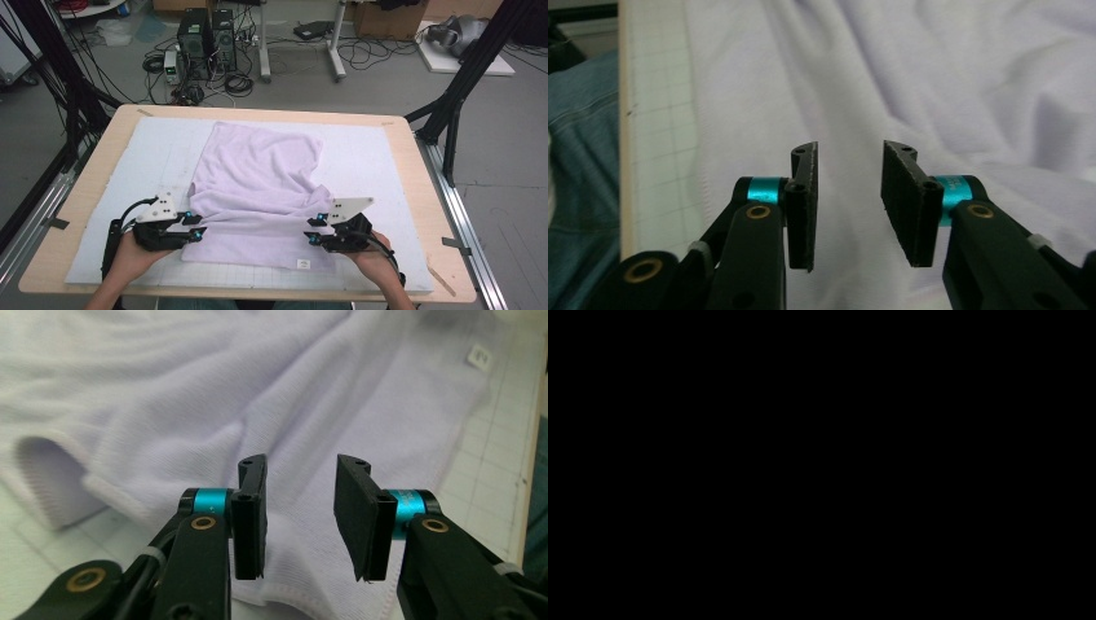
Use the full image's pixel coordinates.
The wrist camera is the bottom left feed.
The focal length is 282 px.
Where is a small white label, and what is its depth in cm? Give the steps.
Position in the image: (480, 355)
Opposite edges: (471, 352), (491, 363)
Apparent span = sqrt((491 - 471)^2 + (363 - 352)^2) = 23 px
Actual span ≈ 2.0 cm
Depth = focal length * actual span / apparent span = 282 * 2.0 / 23 = 24.5 cm
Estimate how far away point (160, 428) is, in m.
0.167
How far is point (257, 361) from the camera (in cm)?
19.9
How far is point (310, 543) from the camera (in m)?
0.152
